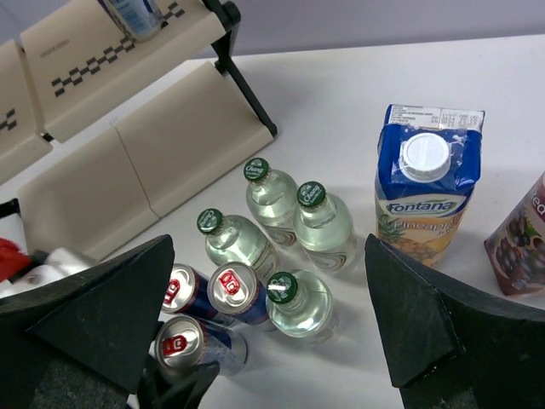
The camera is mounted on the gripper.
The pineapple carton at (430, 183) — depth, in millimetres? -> Around 225 millimetres
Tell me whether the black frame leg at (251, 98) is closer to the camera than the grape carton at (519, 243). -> No
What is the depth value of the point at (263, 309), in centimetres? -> Around 34 centimetres
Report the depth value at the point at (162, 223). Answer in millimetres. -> Around 551 millimetres
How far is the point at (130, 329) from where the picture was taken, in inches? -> Around 4 inches
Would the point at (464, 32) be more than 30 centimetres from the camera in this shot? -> Yes
